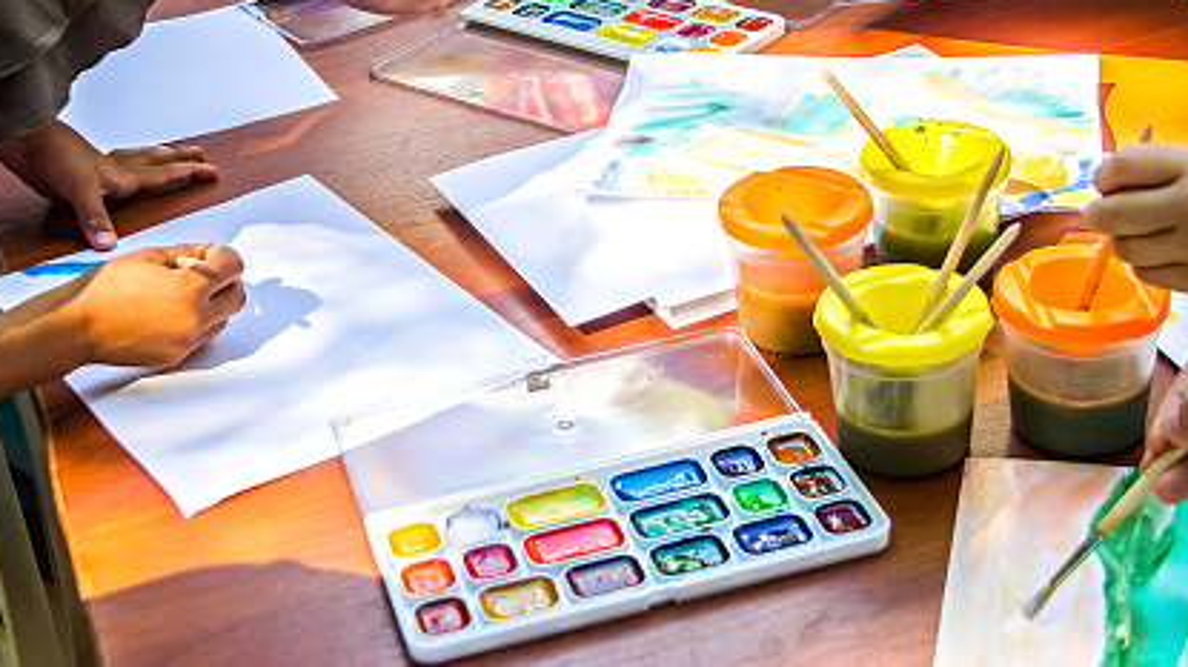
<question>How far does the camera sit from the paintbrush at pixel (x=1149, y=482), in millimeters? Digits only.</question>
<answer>909</answer>
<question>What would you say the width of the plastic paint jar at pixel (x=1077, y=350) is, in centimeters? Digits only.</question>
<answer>6.2</answer>
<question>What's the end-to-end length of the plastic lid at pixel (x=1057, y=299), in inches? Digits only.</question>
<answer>2.8</answer>
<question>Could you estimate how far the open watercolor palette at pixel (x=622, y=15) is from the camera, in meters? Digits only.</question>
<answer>1.370</answer>
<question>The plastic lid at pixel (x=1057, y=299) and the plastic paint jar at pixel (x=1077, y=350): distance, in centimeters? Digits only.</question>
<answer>4.2</answer>
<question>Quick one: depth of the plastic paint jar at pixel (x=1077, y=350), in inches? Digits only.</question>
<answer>37.0</answer>
